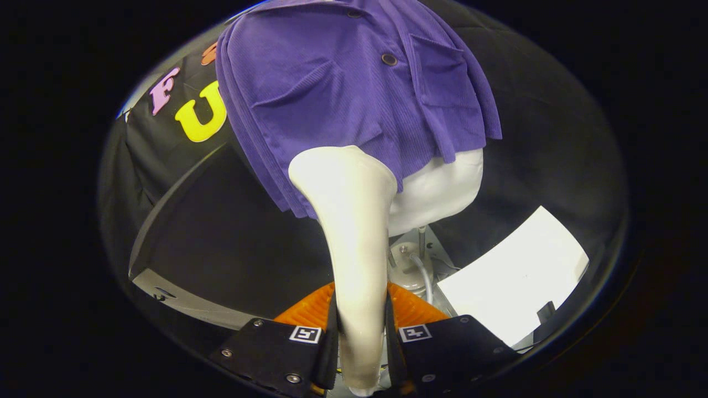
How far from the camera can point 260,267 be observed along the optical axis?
275 millimetres

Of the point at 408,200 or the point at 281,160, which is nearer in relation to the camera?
the point at 281,160

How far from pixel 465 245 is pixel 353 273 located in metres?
1.203

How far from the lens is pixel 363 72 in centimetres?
16.7

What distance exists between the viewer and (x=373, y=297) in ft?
0.338

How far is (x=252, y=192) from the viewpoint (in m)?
0.322

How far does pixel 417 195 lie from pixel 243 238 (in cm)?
31.7

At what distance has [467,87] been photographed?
0.185 meters

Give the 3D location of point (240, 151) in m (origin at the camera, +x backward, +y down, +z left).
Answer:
(-0.309, -0.134, 0.250)

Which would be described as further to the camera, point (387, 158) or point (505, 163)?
point (505, 163)

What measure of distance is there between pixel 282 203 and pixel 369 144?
208mm

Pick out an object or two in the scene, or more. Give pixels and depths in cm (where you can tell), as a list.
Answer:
- shirt (343, 88): 18.7 cm
- hose (425, 276)
- white form (442, 193): 31.0 cm
- steamer (354, 232)
- white sheet (514, 276)

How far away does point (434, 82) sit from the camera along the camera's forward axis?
17.7cm

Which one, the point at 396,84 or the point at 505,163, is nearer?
the point at 396,84

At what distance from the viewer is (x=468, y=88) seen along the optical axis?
0.611ft

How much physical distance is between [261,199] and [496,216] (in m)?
1.018

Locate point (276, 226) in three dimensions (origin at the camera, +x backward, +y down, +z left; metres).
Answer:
(-0.367, 0.051, 0.181)

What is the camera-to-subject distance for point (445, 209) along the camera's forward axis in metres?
0.345
